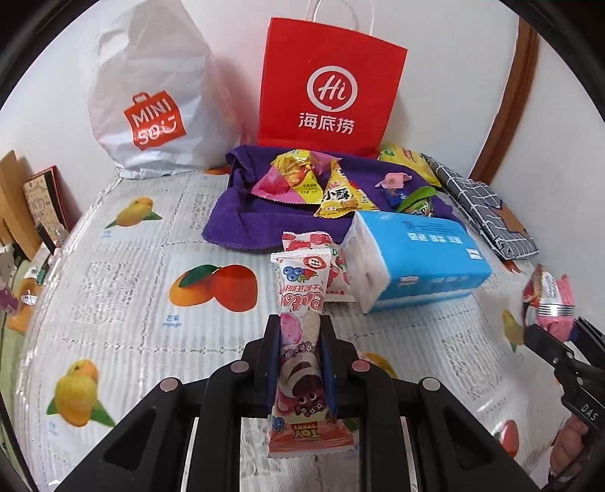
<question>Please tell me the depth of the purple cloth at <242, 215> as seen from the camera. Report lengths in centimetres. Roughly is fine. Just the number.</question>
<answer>22</answer>
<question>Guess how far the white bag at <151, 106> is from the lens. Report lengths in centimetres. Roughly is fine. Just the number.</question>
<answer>23</answer>
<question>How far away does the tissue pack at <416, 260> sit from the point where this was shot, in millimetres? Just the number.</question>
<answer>178</answer>
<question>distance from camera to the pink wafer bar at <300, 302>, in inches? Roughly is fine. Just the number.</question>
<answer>5</answer>
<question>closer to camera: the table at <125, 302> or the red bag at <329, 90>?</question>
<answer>table</answer>
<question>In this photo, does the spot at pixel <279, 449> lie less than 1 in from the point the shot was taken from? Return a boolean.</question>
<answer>false</answer>
